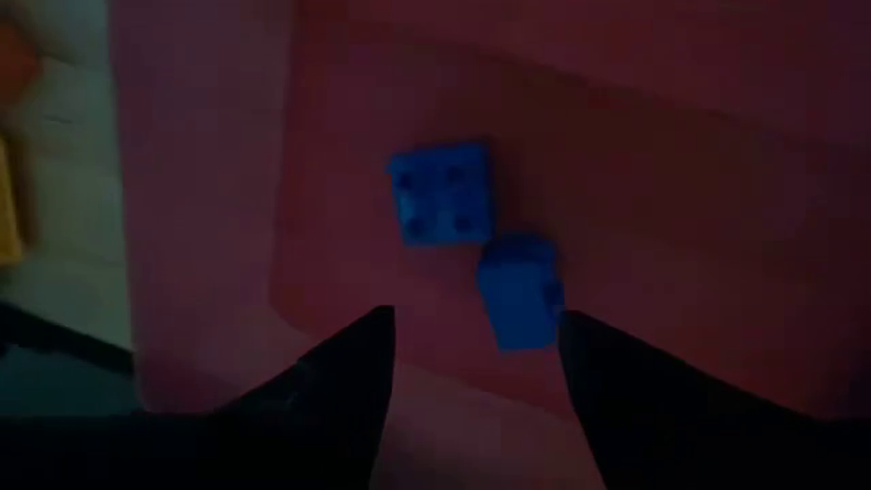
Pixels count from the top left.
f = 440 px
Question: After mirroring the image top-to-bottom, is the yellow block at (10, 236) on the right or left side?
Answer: left

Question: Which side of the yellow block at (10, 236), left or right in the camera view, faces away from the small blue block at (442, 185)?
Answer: left

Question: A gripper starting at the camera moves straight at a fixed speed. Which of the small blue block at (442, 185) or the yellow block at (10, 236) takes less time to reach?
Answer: the small blue block

